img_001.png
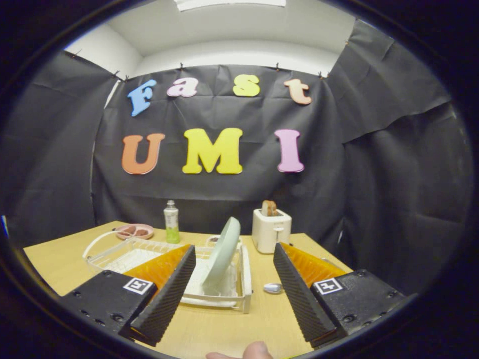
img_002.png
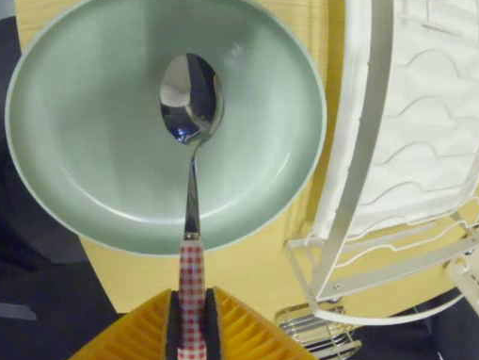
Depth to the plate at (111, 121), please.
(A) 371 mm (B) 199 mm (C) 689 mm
(B) 199 mm
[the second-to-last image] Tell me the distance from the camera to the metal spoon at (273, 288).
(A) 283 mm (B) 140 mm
(A) 283 mm
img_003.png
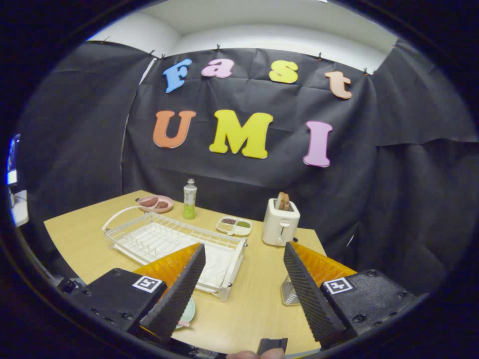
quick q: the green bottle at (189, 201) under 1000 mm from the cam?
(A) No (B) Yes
(B) Yes
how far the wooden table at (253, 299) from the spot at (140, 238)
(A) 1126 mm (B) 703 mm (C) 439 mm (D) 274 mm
(C) 439 mm
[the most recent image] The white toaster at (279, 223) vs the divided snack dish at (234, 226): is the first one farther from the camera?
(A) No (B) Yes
(A) No
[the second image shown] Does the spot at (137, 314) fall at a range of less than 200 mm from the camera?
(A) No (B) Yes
(B) Yes
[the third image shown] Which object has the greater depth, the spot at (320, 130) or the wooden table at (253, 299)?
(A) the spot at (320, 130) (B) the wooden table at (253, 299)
(A) the spot at (320, 130)
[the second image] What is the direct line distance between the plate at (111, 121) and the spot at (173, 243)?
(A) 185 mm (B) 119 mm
(B) 119 mm
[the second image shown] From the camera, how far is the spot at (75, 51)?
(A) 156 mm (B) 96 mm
(A) 156 mm
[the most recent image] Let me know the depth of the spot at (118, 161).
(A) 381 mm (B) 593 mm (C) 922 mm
(C) 922 mm
